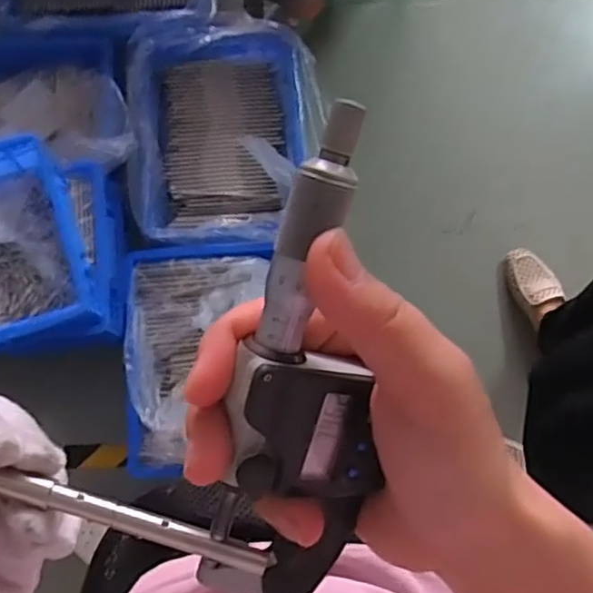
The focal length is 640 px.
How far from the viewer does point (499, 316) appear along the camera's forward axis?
3.839ft

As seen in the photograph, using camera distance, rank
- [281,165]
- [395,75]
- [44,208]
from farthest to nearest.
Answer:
1. [395,75]
2. [281,165]
3. [44,208]

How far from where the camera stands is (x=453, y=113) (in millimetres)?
1224

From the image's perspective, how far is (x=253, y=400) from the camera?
0.179 metres

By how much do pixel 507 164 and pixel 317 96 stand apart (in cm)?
37.0

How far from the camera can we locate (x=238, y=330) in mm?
191

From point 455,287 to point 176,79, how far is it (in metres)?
0.662

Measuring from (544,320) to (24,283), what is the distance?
887 mm

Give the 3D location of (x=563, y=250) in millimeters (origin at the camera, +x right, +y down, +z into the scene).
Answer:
(470, -81, 1120)

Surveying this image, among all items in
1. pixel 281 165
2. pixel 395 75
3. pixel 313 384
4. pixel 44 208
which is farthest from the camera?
pixel 395 75

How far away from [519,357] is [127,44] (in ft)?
2.998

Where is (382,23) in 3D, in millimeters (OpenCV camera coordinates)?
(172, -545, 1277)

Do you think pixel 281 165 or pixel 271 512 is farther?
pixel 281 165

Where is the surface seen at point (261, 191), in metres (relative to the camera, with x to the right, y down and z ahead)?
(-0.065, -0.199, 1.204)

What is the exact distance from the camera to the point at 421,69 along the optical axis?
4.089 feet

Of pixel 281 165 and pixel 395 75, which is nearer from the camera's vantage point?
pixel 281 165

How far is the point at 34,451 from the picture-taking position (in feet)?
0.672

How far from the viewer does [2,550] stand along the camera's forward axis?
0.746ft

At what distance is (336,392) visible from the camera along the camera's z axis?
19.4 centimetres

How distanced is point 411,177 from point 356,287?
1123mm

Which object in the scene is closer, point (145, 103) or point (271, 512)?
point (271, 512)

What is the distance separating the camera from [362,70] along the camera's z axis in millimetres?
1257

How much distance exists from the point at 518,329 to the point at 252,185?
55.3 centimetres
